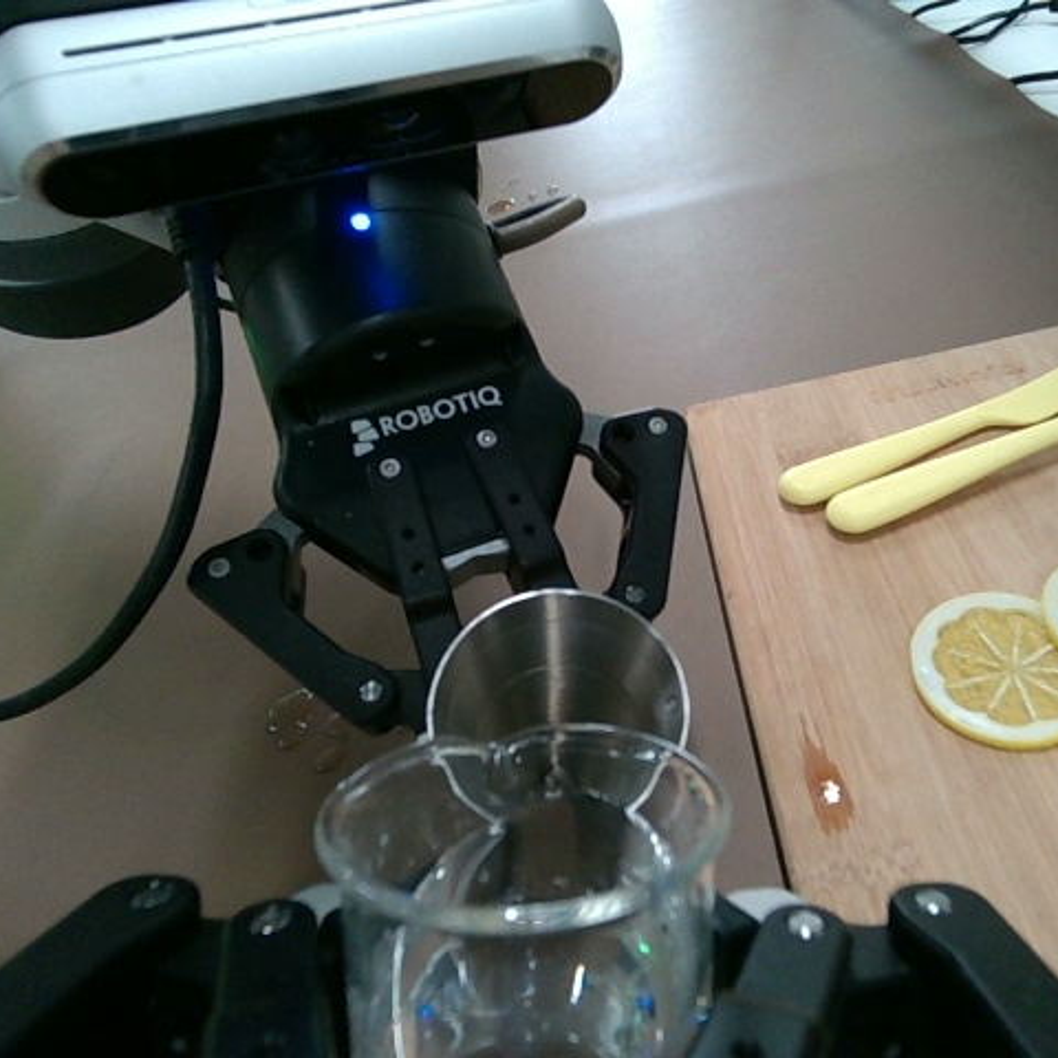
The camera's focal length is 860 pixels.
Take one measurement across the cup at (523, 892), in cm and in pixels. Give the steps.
Physical span ≈ 5.0 cm
Edges: (338, 892), (713, 892)
Span in pixels = 713 − 338 = 375 px
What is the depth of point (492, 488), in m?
0.213
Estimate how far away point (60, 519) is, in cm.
50.0
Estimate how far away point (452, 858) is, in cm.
13.5
